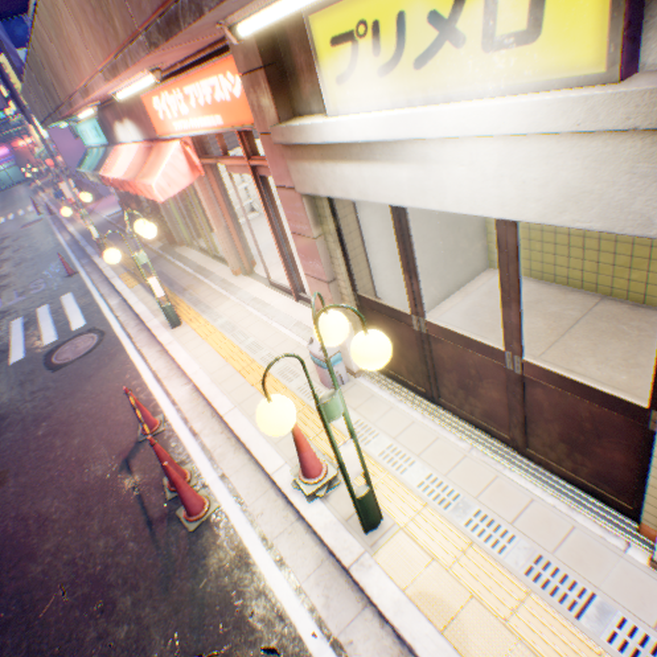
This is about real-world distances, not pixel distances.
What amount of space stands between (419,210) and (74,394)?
6.92 m

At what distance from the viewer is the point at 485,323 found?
606cm

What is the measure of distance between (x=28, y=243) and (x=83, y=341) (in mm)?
15724

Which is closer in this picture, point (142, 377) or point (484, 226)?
point (484, 226)

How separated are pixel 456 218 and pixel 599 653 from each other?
4.96 m

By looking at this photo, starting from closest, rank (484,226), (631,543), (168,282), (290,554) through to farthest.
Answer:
(631,543) < (290,554) < (484,226) < (168,282)

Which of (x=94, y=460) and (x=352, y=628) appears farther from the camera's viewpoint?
(x=94, y=460)

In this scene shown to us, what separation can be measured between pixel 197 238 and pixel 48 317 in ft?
15.5

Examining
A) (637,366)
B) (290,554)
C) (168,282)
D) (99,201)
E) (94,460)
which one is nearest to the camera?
(290,554)

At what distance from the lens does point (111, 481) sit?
5.66 m

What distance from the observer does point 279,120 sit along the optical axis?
403cm

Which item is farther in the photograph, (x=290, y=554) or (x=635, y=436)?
(x=290, y=554)

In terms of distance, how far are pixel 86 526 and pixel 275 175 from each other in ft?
15.9

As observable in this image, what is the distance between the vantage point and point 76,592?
4.48 metres

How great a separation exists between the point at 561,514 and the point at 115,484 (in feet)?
17.0

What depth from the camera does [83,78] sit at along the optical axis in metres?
5.42

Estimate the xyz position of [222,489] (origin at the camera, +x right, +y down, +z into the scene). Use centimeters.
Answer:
(-129, 193, 511)

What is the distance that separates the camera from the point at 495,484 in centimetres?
415

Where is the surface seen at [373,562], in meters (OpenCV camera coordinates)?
(0.38, 2.03, 3.84)

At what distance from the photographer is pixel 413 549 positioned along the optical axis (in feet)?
12.6

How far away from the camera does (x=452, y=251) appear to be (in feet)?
21.3

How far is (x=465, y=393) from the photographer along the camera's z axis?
445 cm

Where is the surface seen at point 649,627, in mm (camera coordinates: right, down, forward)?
(2128, 1985, 3103)
